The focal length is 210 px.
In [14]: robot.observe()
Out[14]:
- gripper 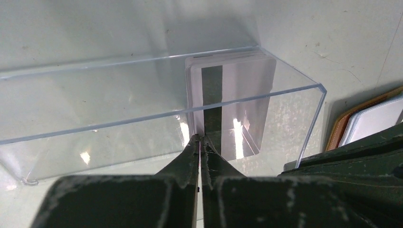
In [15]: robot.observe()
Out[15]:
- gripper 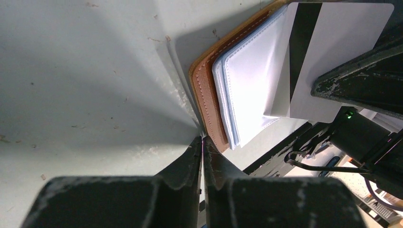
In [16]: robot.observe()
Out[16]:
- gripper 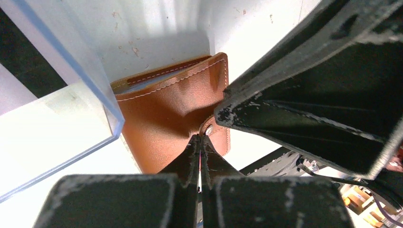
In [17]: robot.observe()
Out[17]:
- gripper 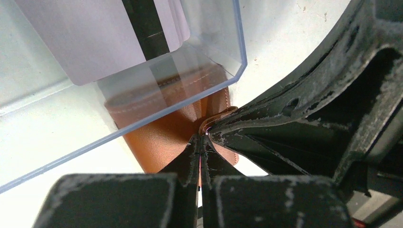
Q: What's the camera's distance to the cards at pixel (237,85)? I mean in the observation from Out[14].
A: 14.0 cm
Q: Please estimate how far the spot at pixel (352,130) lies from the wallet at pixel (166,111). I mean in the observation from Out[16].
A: 9.5 cm
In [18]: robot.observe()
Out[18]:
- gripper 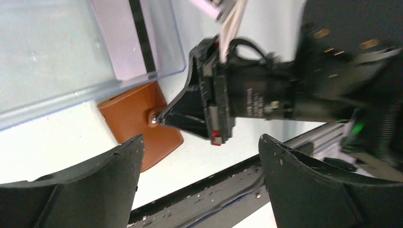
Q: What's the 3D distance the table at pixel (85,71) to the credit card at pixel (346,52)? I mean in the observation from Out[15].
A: 14.5 cm
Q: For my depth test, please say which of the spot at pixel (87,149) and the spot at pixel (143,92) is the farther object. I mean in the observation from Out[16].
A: The spot at pixel (87,149)
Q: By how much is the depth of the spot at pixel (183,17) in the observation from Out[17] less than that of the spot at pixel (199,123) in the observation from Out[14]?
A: 4.4 cm
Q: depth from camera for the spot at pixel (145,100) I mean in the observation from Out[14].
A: 14.6 cm
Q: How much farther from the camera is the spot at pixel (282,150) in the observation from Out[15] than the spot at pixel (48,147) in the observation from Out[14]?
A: 13.1 cm
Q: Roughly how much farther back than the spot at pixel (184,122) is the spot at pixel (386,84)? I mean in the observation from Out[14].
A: 3.3 cm
